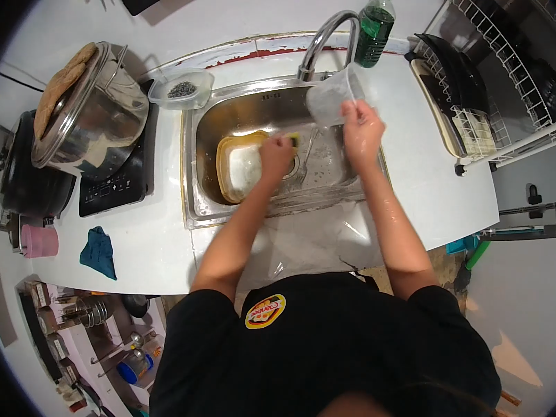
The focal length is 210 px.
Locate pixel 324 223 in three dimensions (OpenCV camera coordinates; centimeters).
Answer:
(9.4, 3.2, 43.0)

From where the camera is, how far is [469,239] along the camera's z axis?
3.486 ft

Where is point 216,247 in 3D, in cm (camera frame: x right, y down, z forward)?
(-10.3, 6.5, 34.5)

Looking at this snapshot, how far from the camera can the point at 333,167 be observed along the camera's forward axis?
0.63 metres

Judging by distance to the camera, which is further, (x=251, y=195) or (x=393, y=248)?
(x=251, y=195)

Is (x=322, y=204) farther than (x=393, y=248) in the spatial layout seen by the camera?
Yes

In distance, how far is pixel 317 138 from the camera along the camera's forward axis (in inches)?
25.18

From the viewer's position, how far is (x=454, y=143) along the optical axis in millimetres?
406

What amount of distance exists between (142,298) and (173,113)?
4.027 feet

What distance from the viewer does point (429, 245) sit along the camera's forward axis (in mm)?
410

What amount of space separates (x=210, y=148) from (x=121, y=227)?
1.097ft

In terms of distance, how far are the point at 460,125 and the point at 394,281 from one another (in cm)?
44.3

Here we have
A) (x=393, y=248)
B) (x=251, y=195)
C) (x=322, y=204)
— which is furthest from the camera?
(x=322, y=204)

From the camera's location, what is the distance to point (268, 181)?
38.8 cm

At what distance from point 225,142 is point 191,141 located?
4.70 inches

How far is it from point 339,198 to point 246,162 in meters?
0.32

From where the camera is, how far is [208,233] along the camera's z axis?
44.8 cm

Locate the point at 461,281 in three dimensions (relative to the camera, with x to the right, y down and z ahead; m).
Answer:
(1.395, 0.580, 1.119)

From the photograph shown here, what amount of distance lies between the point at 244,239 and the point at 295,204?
5.61 inches

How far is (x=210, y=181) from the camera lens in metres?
0.55

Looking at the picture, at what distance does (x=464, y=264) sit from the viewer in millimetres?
1157

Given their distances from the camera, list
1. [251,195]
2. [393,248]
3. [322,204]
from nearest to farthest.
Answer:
1. [393,248]
2. [251,195]
3. [322,204]
